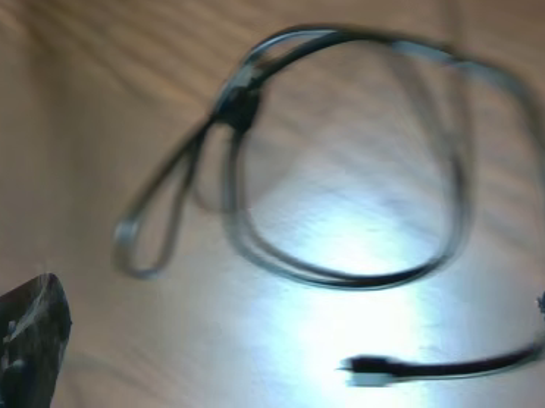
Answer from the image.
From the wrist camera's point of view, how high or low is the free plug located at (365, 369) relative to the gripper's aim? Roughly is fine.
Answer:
Down by 5 inches
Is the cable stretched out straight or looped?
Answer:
It is looped, with some of its length curled round.
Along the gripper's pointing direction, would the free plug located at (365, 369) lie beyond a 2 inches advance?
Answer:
Yes
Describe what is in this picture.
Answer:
A blurry view of a dark cable lying in loops on a brown wood-grain surface, with a bright patch of reflected light and part of a dark gripper at the left edge.
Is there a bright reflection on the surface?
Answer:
Yes, there is a bright patch of light on it.
